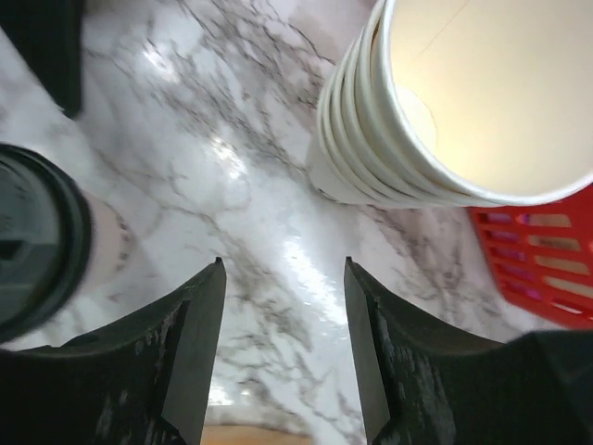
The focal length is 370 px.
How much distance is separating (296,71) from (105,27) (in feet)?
0.494

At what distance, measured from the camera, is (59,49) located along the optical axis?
0.631 feet

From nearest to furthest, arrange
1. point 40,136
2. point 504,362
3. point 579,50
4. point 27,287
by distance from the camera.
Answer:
point 504,362
point 579,50
point 27,287
point 40,136

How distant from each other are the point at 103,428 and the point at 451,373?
5.8 centimetres

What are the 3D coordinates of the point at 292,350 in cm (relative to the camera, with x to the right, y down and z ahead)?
(-0.5, 9.9, 28.6)

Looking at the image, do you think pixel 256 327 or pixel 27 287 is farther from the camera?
pixel 256 327

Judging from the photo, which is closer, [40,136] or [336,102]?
[336,102]

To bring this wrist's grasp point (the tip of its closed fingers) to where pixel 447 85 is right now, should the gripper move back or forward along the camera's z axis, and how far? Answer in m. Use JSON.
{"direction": "forward", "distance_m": 0.034}

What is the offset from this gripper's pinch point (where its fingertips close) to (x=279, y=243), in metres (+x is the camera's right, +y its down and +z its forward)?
(-0.010, -0.005, 0.140)

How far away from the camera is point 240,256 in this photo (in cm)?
28.4

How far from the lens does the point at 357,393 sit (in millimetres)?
292

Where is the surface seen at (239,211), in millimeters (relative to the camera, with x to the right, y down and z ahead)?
(-47, -10, 285)

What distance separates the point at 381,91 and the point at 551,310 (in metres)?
0.237

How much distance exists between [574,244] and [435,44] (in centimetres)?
14.9

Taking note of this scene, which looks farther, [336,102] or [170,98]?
[170,98]

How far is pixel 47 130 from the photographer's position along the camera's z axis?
10.50 inches

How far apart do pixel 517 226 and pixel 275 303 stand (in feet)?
0.610

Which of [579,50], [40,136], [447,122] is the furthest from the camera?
[40,136]

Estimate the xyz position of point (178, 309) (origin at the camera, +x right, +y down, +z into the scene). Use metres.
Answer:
(-0.032, 0.023, 0.097)

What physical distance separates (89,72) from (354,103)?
9.54 inches

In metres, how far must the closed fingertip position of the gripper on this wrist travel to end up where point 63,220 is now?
0.098

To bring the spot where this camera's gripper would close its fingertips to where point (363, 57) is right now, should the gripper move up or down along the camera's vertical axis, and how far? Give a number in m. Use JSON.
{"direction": "up", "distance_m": 0.072}

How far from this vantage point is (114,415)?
6.2 cm

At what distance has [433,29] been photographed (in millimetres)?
162

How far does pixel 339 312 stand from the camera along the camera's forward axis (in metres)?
0.293

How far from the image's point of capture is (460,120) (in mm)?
183

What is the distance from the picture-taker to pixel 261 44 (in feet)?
0.965
